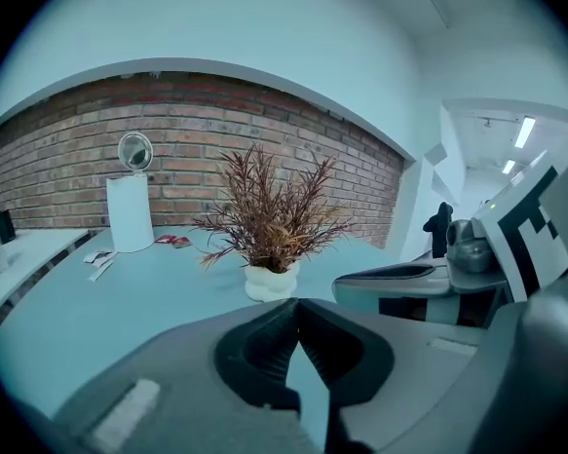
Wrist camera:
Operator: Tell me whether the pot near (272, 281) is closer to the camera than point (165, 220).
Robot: yep
